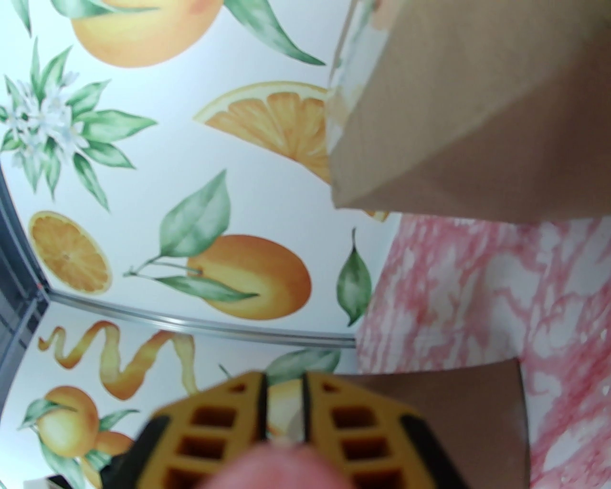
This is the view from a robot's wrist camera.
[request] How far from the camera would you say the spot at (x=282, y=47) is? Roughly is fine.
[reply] About 15 in
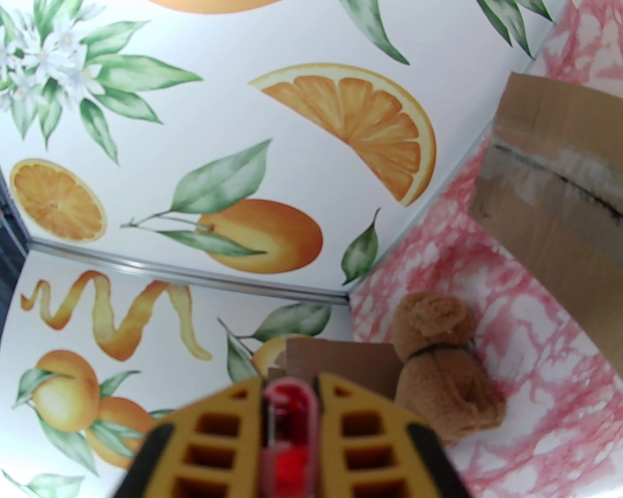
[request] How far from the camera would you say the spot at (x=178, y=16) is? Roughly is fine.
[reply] About 12 in
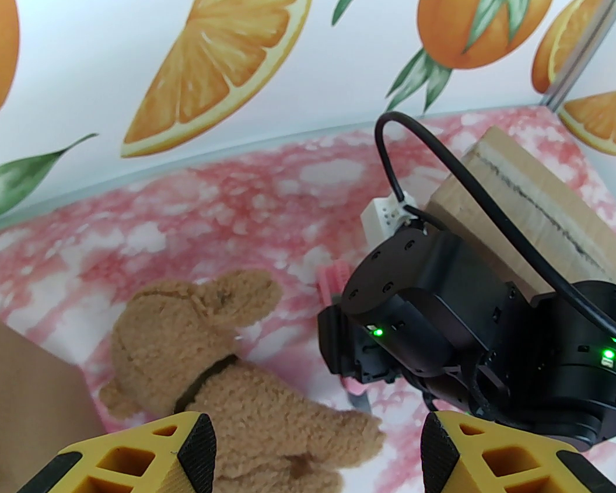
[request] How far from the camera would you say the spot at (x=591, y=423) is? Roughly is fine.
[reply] About 5 in
